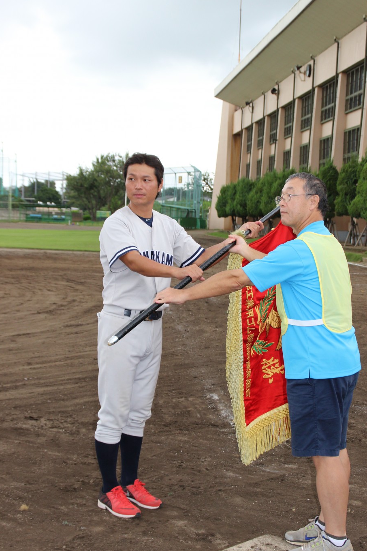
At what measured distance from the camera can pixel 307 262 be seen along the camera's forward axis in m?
2.70

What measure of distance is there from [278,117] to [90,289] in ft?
108

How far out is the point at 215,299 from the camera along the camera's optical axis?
11179 mm

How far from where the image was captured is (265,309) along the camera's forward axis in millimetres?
3432

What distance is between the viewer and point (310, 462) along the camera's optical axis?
4077mm

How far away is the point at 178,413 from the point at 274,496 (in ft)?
5.42

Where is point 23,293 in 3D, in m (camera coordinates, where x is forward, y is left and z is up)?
(11.37, 3.42, -0.39)

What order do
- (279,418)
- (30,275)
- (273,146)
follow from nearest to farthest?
(279,418) → (30,275) → (273,146)

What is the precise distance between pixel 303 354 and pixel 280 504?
123 centimetres

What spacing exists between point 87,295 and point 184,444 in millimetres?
7448

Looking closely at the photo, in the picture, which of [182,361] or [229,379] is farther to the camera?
[182,361]

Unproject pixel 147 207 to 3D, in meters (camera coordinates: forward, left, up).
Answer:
(3.42, 0.23, 0.44)

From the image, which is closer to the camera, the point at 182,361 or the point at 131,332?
the point at 131,332

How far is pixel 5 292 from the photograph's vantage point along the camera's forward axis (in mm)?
11480

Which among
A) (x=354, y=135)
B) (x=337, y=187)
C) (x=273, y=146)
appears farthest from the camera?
(x=273, y=146)

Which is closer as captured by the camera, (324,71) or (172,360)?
(172,360)

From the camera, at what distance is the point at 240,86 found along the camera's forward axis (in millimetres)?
47118

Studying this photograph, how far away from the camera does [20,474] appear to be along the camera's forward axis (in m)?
3.73

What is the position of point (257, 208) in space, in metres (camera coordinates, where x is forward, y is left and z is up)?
(36.76, -5.12, 4.63)

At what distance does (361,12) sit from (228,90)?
76.1 feet

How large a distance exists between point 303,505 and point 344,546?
2.07ft

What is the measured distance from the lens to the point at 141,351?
10.7 feet

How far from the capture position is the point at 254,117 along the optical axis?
47.3m
